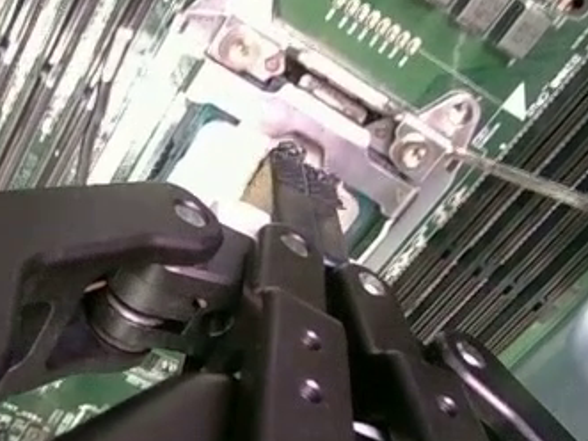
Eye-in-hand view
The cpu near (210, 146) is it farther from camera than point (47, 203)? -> Yes
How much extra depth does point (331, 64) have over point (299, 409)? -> Around 7.7cm
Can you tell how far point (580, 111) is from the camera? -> Around 16.3cm
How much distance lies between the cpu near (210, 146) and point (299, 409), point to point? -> Around 9.3cm
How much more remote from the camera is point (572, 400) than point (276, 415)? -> Around 10.8cm
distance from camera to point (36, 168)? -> Around 16.6cm
